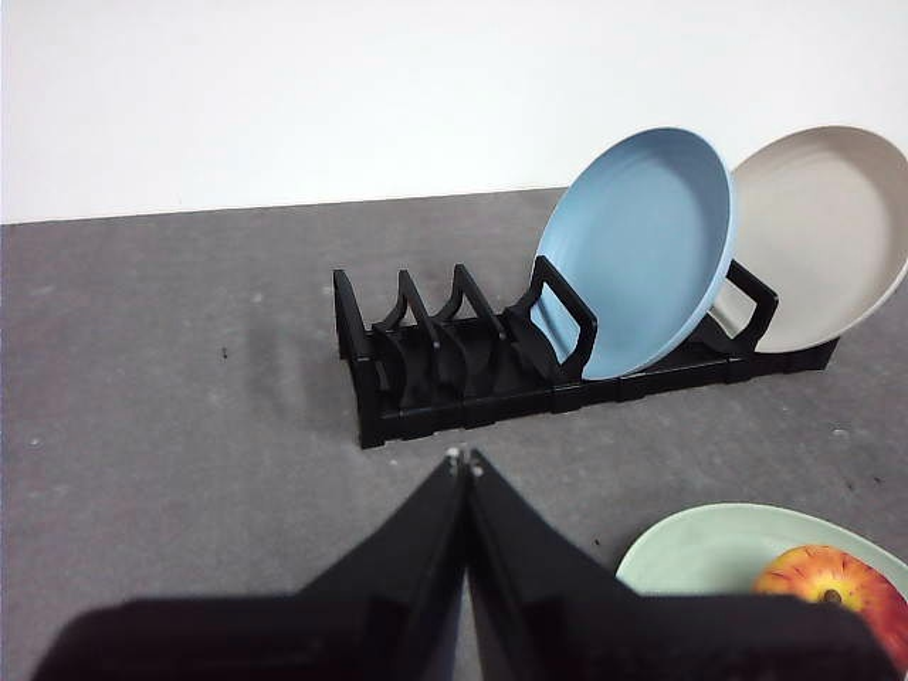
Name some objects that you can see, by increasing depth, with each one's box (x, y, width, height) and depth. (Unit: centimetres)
1. red yellow apple: [753, 545, 155, 129], 31.2 cm
2. light green plate: [617, 504, 291, 95], 38.9 cm
3. black dish rack: [333, 255, 504, 193], 49.4 cm
4. blue plate: [532, 128, 203, 251], 51.1 cm
5. beige plate: [711, 126, 197, 226], 54.7 cm

